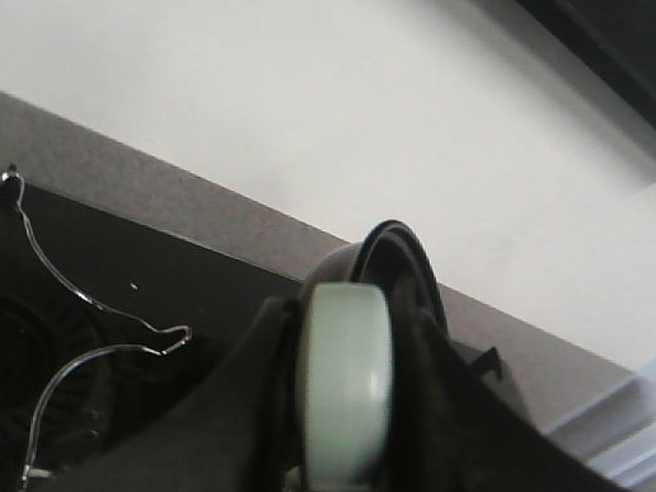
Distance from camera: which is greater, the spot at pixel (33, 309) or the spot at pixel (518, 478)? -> The spot at pixel (33, 309) is further away.
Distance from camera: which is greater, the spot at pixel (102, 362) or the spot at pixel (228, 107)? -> The spot at pixel (228, 107) is further away.
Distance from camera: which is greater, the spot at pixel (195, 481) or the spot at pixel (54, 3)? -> The spot at pixel (54, 3) is further away.
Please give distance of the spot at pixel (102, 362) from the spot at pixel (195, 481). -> 334 millimetres or so.
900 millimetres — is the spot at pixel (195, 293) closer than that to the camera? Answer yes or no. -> Yes
